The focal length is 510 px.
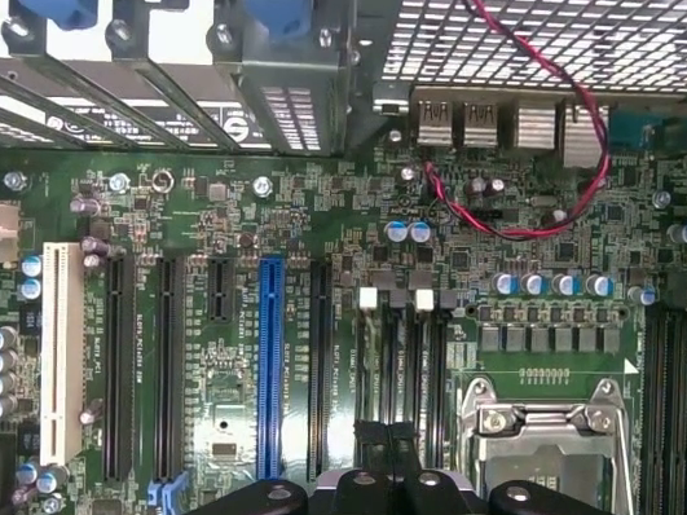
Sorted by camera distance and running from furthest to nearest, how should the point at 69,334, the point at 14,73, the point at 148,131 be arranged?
the point at 69,334, the point at 148,131, the point at 14,73

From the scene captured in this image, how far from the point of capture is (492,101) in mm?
189

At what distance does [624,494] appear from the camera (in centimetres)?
21.5

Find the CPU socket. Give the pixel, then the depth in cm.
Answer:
(545, 439), 20.9 cm

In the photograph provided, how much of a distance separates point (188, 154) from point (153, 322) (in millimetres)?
71

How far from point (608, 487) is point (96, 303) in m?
0.230

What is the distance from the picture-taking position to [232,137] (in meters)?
0.184

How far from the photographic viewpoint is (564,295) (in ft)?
0.704

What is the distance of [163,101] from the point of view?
0.138m

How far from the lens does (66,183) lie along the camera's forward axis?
211mm

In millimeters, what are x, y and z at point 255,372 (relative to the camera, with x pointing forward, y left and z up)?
(214, 36, -48)

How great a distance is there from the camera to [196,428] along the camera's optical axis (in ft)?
0.703

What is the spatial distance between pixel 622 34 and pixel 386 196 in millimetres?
106

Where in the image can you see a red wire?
[553,229]

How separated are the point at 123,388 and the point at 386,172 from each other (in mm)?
140

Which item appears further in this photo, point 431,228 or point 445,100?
point 431,228

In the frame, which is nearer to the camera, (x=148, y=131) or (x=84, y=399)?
(x=148, y=131)

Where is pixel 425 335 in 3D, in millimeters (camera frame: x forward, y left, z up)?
(212, -34, -32)

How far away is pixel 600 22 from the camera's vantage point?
12.2 cm
